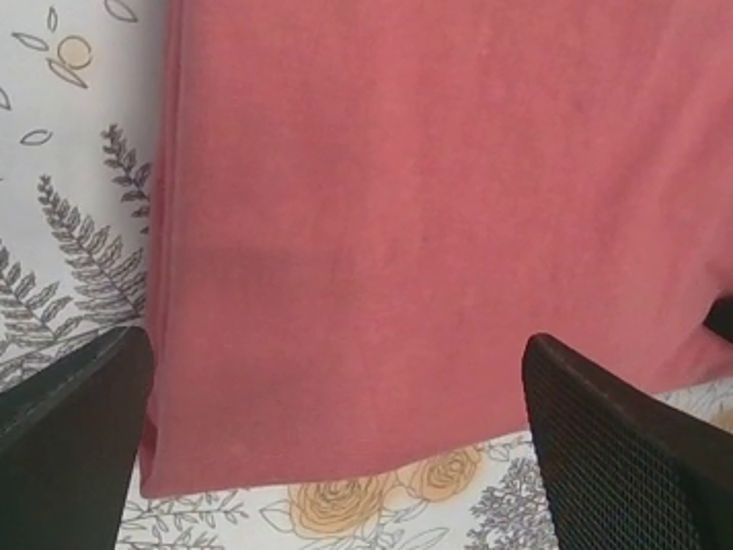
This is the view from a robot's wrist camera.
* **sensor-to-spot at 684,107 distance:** 0.235 m
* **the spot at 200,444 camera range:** 0.204 m
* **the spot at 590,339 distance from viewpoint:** 0.252 m
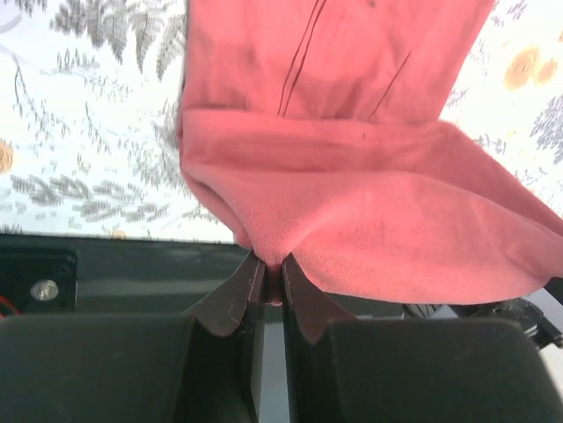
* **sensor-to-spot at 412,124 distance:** 0.318 m
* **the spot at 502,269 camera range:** 0.208 m
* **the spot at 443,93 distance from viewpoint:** 0.316 m
